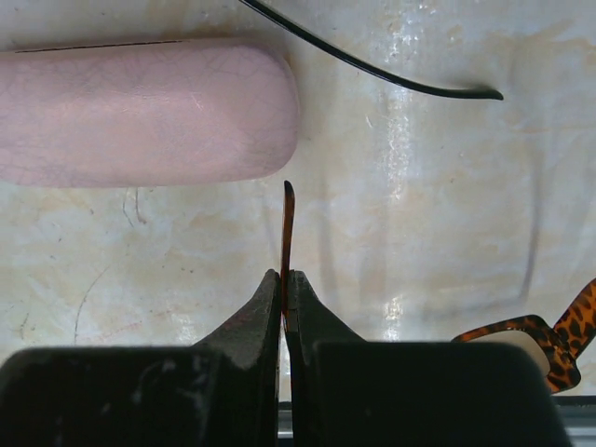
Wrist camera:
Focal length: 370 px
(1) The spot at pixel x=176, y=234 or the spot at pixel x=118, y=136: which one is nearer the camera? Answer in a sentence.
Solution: The nearer one is the spot at pixel x=118, y=136.
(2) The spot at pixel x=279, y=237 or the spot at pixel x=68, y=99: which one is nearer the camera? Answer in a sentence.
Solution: The nearer one is the spot at pixel x=68, y=99.
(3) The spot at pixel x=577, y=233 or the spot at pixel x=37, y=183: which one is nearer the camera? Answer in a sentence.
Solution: The nearer one is the spot at pixel x=37, y=183.
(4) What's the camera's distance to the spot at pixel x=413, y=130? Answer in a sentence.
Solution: I'd say 18.2 cm.
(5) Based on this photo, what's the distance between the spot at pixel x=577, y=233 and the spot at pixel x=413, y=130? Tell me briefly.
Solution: Around 11.9 cm, point to point.
